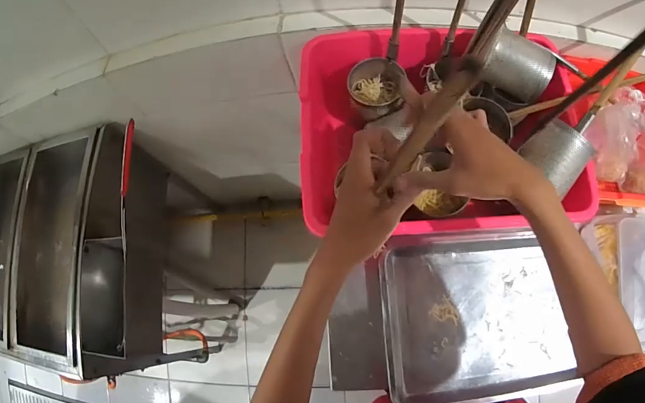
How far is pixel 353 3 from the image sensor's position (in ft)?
2.036

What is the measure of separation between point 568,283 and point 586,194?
269mm

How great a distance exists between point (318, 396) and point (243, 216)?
0.814 m

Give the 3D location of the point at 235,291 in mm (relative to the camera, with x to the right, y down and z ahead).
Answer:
(-385, 372, 1576)

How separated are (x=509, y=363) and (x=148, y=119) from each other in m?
1.001

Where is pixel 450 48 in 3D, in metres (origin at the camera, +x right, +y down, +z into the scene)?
(0.204, -0.267, 0.583)

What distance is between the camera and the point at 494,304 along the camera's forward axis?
59.6 centimetres

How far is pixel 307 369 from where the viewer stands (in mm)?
364

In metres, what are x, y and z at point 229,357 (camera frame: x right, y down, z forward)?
(-0.426, 0.647, 1.506)

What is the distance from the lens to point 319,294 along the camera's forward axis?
0.361m

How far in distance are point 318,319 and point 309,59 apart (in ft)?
1.394

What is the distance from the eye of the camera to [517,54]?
1.618ft

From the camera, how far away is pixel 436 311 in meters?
0.601

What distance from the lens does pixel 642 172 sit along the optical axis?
533mm

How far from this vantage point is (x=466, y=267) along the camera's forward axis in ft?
2.018

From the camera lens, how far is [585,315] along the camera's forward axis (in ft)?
0.983

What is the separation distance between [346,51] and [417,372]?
1.863 ft
